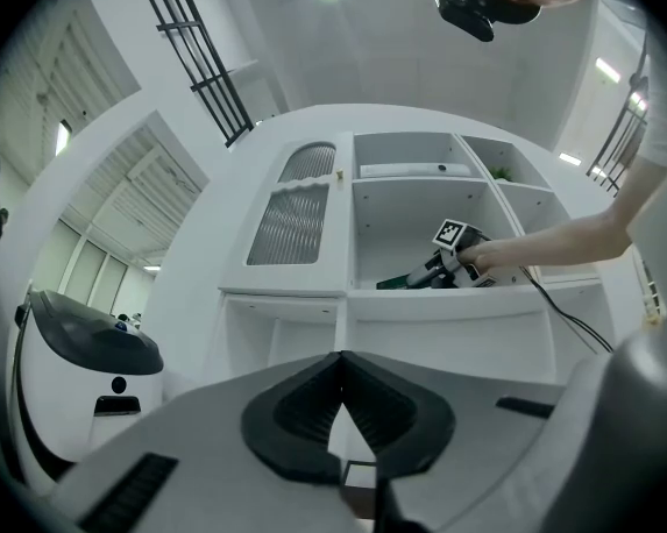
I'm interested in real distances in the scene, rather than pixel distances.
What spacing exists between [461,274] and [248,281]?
0.437 meters

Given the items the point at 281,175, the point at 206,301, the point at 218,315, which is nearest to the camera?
the point at 218,315

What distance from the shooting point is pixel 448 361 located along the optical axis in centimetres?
40.6

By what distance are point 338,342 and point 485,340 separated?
463mm

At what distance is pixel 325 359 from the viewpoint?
0.101 meters

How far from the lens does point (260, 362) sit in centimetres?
45.2

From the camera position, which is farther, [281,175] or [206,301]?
[206,301]

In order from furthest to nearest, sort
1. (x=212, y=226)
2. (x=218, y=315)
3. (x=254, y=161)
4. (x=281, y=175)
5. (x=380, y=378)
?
(x=254, y=161), (x=212, y=226), (x=281, y=175), (x=218, y=315), (x=380, y=378)

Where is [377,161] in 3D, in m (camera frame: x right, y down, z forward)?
(0.184, -0.441, 0.652)

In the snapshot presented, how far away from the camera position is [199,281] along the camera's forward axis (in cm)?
73.6

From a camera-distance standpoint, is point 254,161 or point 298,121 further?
point 298,121

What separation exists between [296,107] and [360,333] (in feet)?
12.914

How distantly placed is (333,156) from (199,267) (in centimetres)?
82.1

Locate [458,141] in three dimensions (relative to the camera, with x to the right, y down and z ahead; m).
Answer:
(0.443, -0.445, 0.461)

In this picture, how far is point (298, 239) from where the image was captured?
382 mm

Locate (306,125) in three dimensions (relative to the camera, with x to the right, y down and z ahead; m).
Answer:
(-0.256, -1.316, 1.354)

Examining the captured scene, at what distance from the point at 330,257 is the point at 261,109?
12.533 ft

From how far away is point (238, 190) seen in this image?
3.369 ft

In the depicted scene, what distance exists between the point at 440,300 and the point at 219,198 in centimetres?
136.5

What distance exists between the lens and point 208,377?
0.288 metres

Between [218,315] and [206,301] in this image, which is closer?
[218,315]

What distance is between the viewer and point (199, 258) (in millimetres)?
810

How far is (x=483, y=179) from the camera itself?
14.35 inches
